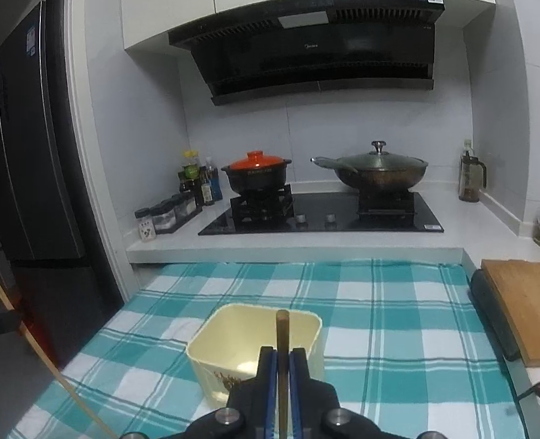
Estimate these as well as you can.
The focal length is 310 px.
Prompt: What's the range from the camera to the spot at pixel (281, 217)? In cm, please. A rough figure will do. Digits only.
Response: 102

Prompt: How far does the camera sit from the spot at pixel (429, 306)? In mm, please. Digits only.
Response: 550

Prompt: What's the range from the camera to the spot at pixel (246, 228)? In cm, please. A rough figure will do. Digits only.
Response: 97

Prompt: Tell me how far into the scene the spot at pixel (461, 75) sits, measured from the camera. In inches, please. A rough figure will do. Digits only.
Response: 39

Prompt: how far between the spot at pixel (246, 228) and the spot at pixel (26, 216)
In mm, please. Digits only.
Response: 989

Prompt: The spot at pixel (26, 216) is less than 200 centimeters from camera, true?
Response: Yes

